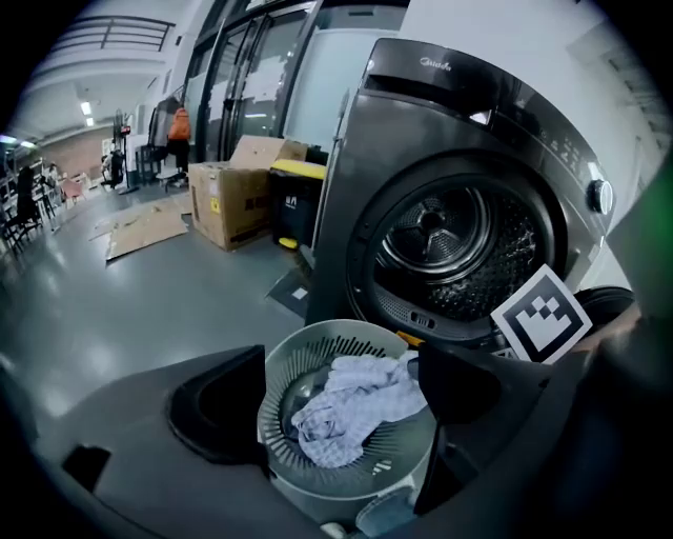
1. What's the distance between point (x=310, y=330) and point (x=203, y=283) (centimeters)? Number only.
67.9
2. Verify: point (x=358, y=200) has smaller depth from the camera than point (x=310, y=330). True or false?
true
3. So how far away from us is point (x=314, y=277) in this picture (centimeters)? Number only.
37.3
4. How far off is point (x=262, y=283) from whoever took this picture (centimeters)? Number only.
75.7
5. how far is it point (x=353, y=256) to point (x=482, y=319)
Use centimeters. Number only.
41.8
